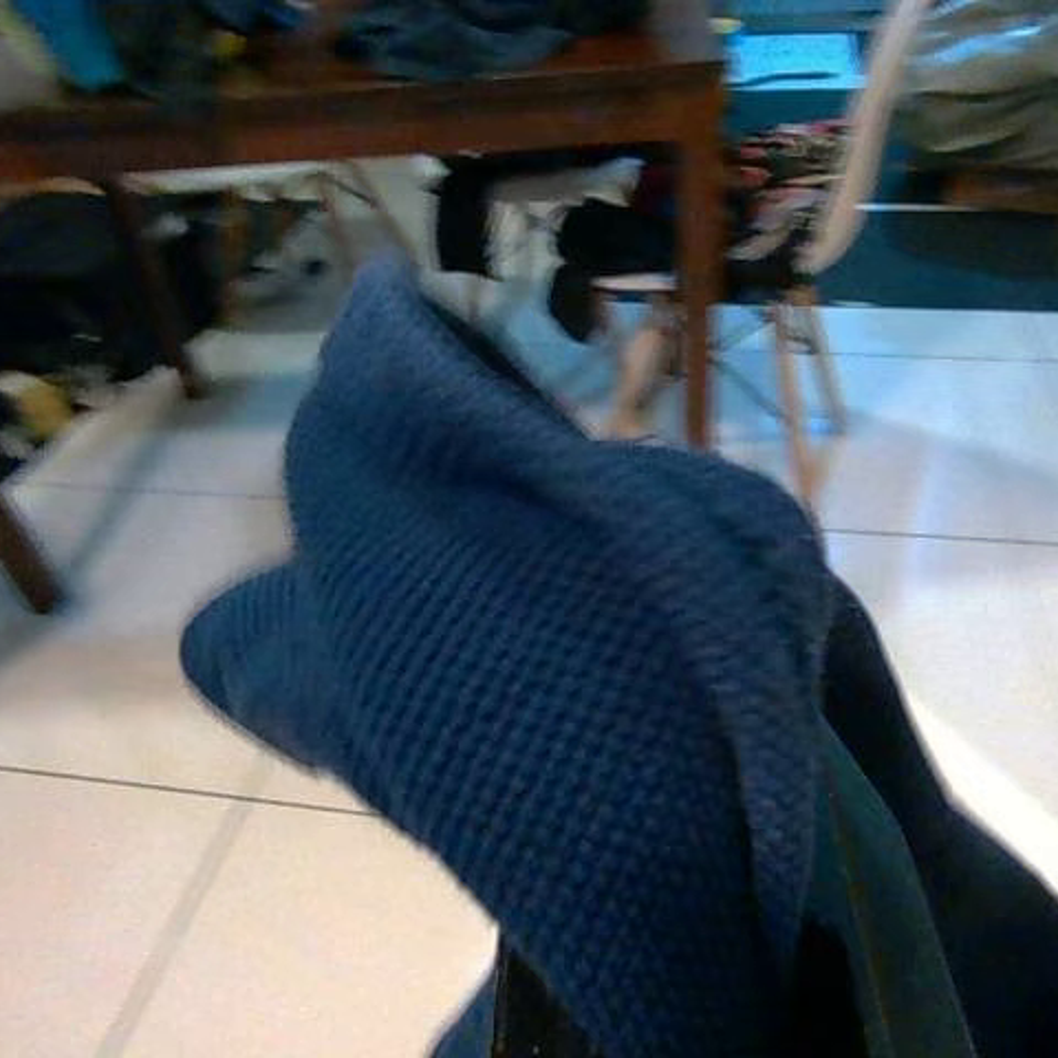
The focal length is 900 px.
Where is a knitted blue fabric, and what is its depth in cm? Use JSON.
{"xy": [538, 633], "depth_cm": 6.1}
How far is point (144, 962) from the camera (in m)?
0.888
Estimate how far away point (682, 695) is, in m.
0.060
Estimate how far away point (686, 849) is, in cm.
5.8
